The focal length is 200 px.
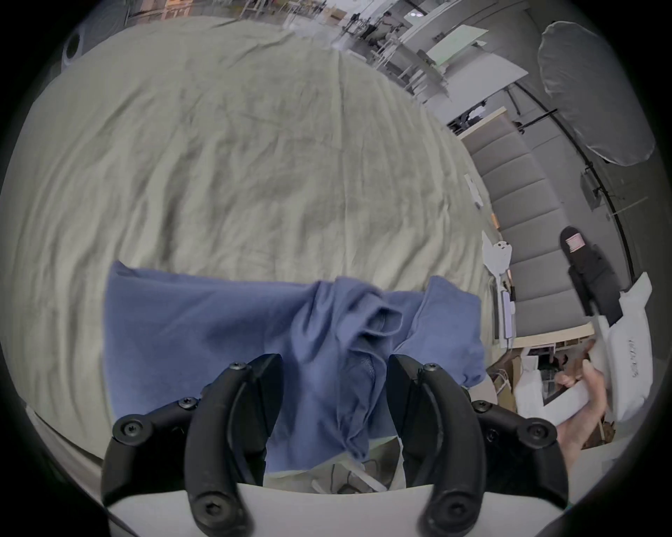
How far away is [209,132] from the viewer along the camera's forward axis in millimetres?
150

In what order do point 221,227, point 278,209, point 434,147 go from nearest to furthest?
1. point 221,227
2. point 278,209
3. point 434,147

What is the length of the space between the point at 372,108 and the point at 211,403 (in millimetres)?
527

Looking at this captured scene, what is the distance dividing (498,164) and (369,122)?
2.846 ft

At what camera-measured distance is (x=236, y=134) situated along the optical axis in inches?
6.59

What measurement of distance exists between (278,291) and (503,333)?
69.0cm

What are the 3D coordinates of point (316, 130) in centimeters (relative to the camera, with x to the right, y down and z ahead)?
(-2.7, -19.4, 23.3)

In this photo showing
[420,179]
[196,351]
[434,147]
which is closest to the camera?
[196,351]

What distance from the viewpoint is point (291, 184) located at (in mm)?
191

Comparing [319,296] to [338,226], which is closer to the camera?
[319,296]

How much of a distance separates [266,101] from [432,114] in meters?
0.958

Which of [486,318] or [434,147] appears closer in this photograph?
[486,318]

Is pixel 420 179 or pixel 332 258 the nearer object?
pixel 332 258

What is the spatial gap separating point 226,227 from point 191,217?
3.2 centimetres

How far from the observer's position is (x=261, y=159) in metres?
0.178

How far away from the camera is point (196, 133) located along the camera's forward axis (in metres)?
0.141

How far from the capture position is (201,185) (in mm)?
139

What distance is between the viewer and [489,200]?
732 mm

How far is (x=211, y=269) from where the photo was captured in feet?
0.437

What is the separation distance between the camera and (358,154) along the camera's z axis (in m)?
0.267

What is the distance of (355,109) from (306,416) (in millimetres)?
471

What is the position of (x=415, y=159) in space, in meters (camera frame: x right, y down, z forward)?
(0.177, -0.244, 0.379)

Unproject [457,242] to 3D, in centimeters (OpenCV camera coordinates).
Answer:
(26.3, -5.8, 37.9)
